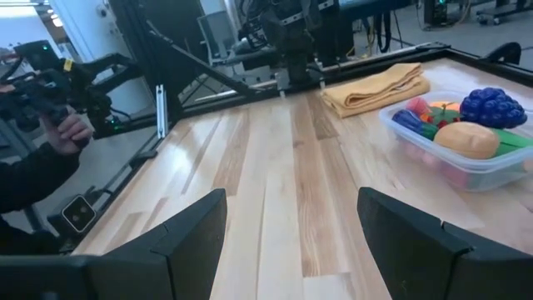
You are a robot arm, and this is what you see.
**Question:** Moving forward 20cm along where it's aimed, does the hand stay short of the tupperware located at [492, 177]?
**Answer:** Nope.

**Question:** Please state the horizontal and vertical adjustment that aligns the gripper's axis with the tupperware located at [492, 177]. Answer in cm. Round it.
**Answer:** 22cm right and 6cm down.

